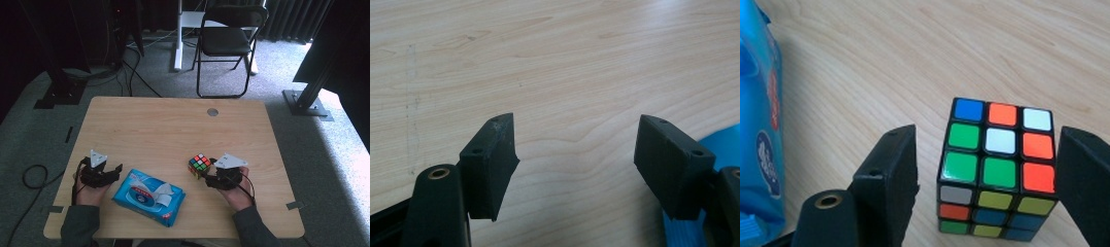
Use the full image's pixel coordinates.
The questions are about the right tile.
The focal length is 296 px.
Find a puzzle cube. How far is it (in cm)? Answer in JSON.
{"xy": [999, 167], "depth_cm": 13.6}
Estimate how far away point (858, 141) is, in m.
0.211
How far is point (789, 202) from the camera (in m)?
0.179
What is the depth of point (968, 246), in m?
0.169
